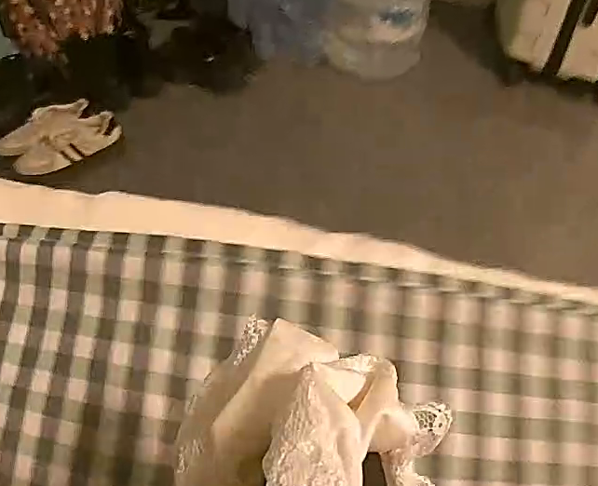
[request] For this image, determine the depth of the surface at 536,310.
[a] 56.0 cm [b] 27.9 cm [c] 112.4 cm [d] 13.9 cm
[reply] [b]
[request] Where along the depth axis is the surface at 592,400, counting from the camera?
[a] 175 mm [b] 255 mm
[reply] [b]
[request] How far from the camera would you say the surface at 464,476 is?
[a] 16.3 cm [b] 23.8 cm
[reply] [b]
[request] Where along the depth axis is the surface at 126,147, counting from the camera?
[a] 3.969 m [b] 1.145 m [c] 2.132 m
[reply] [b]
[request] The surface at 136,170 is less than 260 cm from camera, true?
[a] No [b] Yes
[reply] [b]
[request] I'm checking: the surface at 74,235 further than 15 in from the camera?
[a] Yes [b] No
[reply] [b]
